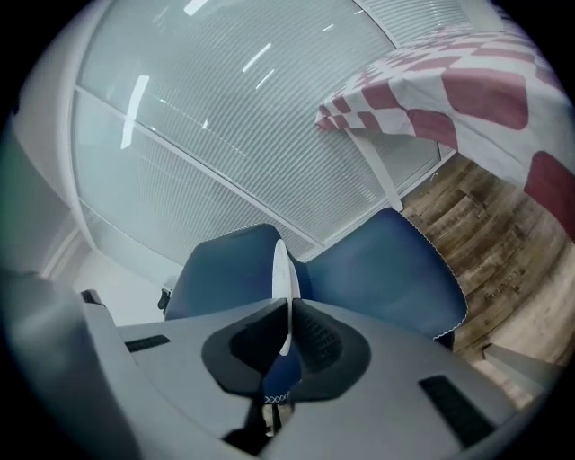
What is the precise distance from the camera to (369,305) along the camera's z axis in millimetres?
304

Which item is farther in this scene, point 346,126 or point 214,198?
point 214,198

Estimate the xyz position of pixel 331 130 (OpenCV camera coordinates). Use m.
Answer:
(0.199, -0.482, 0.545)

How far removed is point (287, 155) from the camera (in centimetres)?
62.8

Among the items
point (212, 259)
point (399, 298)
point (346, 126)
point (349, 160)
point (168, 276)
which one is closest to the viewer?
point (399, 298)

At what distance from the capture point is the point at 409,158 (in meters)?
0.623

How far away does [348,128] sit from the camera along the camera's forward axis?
40.2 centimetres

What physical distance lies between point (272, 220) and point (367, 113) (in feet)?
2.450

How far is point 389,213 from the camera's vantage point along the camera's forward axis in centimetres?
39.9

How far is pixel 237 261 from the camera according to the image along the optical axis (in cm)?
36.1

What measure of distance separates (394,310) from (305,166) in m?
0.695

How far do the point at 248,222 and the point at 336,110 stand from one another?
772 millimetres

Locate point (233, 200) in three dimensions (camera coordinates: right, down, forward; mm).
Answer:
(-341, -188, 772)

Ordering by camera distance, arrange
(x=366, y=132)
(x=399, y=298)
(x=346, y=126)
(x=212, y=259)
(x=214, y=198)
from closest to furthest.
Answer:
1. (x=399, y=298)
2. (x=212, y=259)
3. (x=346, y=126)
4. (x=366, y=132)
5. (x=214, y=198)

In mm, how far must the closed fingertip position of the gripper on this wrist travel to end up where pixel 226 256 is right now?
308

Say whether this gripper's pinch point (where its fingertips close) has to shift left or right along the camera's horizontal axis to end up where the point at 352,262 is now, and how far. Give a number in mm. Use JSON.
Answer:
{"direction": "right", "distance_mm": 208}

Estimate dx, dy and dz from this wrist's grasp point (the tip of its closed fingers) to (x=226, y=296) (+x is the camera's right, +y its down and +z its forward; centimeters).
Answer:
(-14.0, 9.8, 17.6)

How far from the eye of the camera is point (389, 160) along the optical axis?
0.638m

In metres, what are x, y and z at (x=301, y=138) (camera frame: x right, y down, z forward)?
(0.055, -0.446, 0.575)

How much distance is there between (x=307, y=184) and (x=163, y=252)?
4.874ft

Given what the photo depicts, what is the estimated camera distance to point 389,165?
25.93 inches

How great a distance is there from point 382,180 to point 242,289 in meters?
0.857

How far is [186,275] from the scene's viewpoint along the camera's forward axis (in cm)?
28.5

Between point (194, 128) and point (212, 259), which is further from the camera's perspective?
point (194, 128)

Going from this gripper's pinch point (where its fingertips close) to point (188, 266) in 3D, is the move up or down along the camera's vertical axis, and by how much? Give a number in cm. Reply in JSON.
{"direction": "down", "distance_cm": 3.7}

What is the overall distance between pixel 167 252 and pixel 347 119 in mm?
1684
